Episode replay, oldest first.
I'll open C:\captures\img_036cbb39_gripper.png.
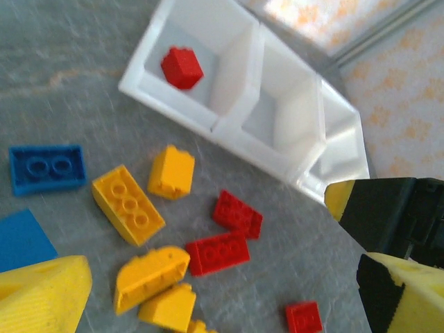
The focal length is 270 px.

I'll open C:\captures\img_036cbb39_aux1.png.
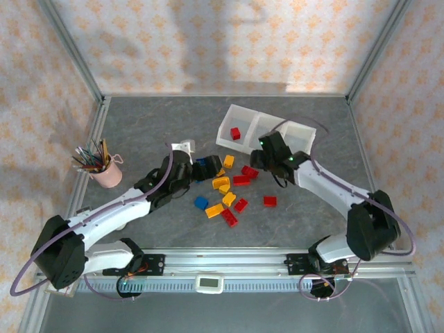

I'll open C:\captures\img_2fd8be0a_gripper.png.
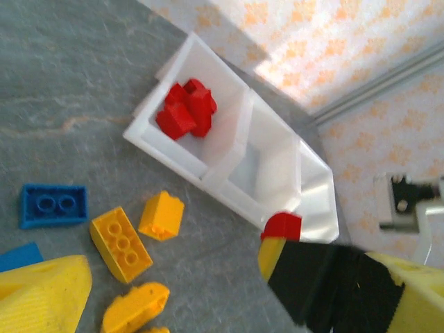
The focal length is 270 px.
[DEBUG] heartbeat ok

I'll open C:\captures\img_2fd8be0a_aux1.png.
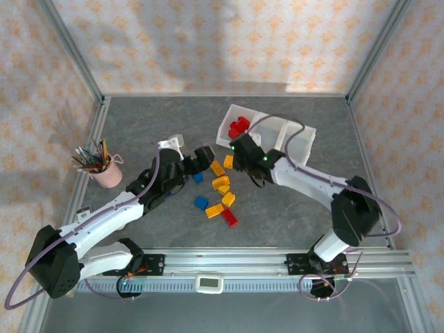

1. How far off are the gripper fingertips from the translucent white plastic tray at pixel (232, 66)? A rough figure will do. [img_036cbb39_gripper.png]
Approx. 31 cm
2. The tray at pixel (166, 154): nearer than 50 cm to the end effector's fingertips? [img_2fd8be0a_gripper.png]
Yes
